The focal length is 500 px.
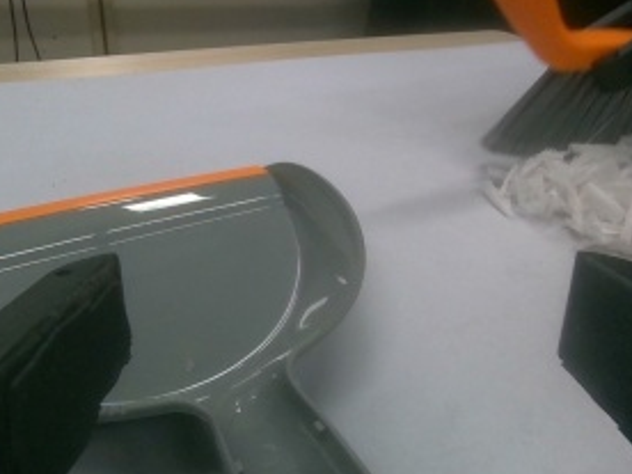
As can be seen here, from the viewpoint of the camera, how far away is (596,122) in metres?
0.309

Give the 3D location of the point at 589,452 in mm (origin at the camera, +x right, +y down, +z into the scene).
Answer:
(92, 73, 170)

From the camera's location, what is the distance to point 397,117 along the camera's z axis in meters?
0.371

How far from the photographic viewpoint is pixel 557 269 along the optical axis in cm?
25.0

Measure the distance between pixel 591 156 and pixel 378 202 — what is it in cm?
14.4

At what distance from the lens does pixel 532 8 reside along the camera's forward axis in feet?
0.827

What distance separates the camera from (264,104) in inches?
14.12

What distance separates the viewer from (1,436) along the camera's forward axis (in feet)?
0.188

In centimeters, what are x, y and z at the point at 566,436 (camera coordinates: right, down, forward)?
(8.6, 6.9, 17.4)

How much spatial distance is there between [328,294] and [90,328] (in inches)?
5.47

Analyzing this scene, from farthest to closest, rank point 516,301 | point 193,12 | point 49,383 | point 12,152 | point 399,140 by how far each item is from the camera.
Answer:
point 193,12
point 399,140
point 12,152
point 516,301
point 49,383

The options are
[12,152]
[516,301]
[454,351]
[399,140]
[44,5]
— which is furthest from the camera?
[44,5]

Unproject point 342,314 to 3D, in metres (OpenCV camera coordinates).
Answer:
(0.010, 0.031, 0.200)

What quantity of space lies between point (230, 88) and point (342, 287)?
0.223 metres

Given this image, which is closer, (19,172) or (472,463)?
(472,463)

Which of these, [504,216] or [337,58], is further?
[337,58]

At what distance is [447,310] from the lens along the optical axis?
0.706 feet

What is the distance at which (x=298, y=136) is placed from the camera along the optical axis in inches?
12.86

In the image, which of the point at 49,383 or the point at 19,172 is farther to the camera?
the point at 19,172

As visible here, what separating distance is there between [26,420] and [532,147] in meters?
0.327

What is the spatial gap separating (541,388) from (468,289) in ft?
0.176

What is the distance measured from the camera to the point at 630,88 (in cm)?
30.0

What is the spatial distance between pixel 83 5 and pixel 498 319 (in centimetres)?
137.2
